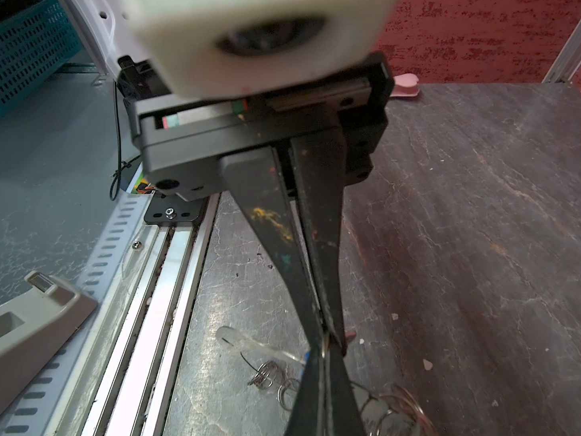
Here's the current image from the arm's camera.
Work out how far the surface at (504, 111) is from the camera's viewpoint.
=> 46.8cm
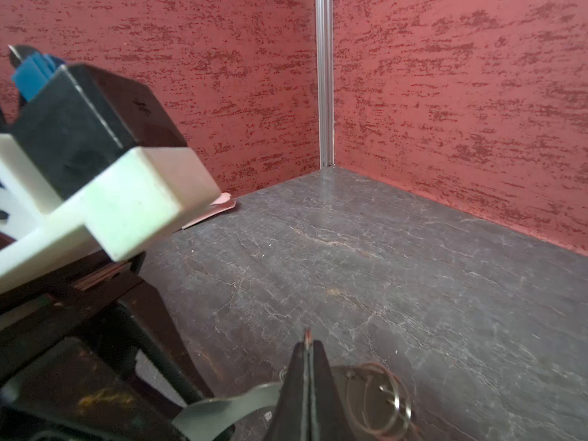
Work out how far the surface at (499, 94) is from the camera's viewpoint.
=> 41.0cm
